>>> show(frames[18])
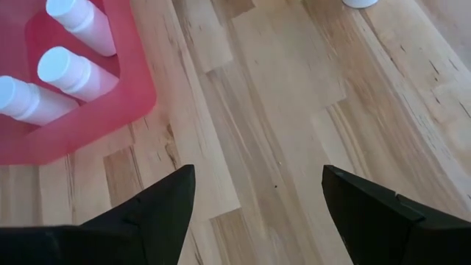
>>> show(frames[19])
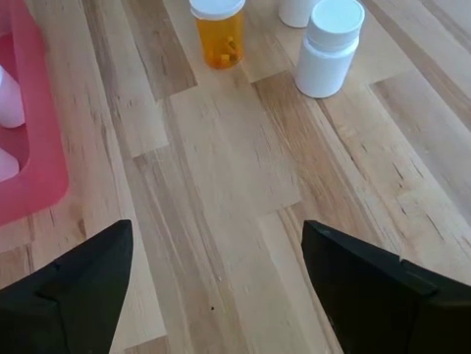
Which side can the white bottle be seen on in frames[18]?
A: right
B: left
B
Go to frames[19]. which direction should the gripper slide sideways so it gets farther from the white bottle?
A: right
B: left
B
